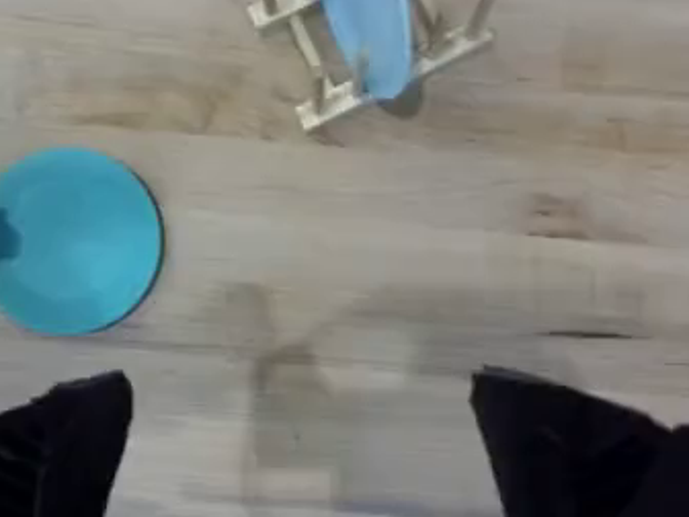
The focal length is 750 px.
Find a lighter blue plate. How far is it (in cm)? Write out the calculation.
Position in the image: (70, 230)
Opposite edges: (69, 148), (69, 333)
Size in the image = 333 - 148 = 185 px
Actual size: about 11.4 cm
Distance = focal length * actual size / size in the image = 750 * 11.4 / 185 = 46.2 cm
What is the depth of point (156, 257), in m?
0.459
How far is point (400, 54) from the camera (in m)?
0.377
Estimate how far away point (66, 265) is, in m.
0.463
